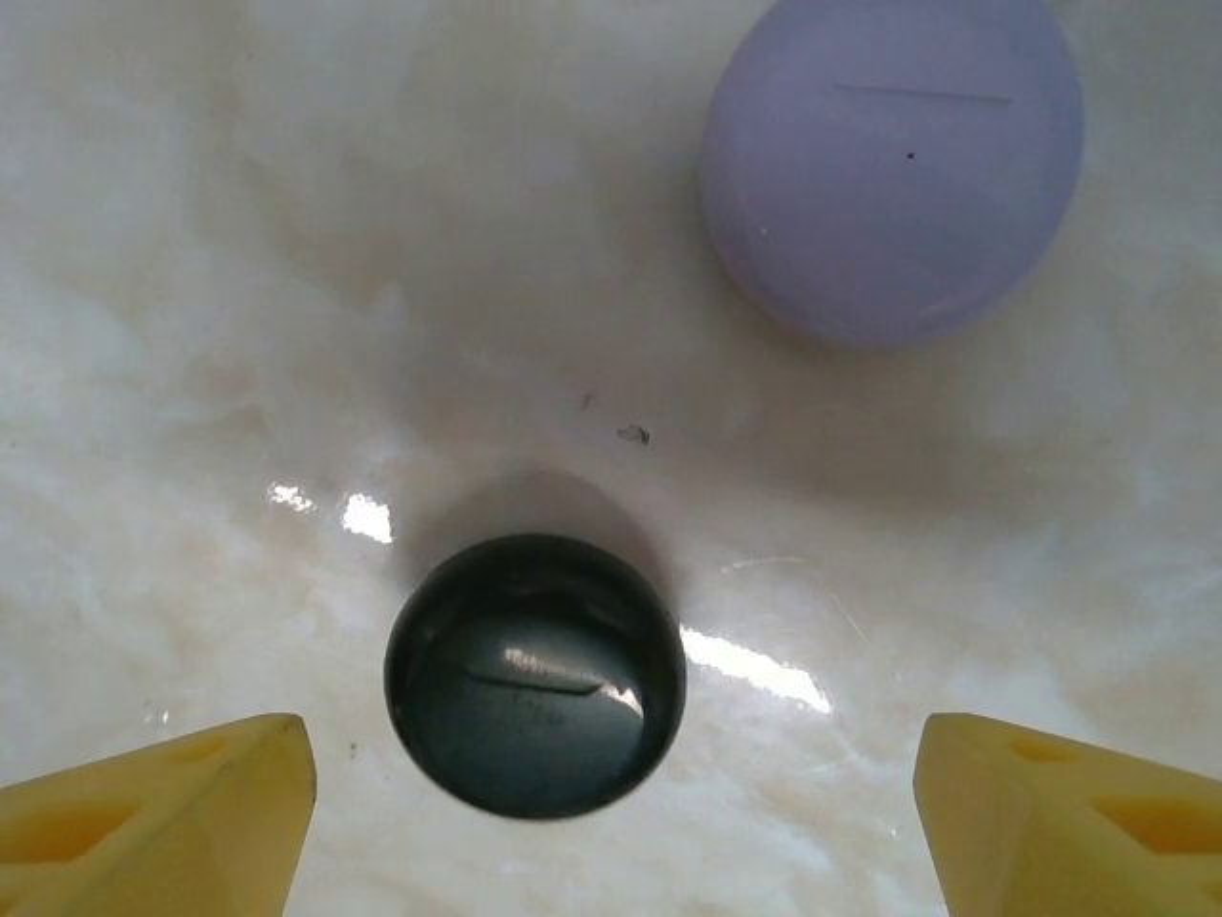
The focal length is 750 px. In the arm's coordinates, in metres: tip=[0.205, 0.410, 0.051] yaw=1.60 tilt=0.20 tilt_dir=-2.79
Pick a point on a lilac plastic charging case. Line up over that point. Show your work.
Lilac plastic charging case: pixel (892, 153)
Spot straight below the gripper: (624, 657)
Offset right in the picture ≈ 0.033 m
Offset up in the picture ≈ 0.072 m
Picture right, in the arm's axes = (cos(yaw), sin(yaw)) = (cos(1.60), sin(1.60)) = (-0.029, 1.000)
Picture up, in the arm's axes = (-sin(yaw), cos(yaw)) = (-1.000, -0.029)
Move = offset right × picture right + offset up × picture up = 0.033 × (-0.029, 1.000) + 0.072 × (-1.000, -0.029) = (-0.073, 0.031) m
Goal = tip + move = (0.205, 0.410) + (-0.073, 0.031) = (0.132, 0.441) m
Length of the move = √((-0.073)² + 0.031²) = 0.079 m
Lined up already (within 0.02 m)? 0.079 ≥ 0.02, so no
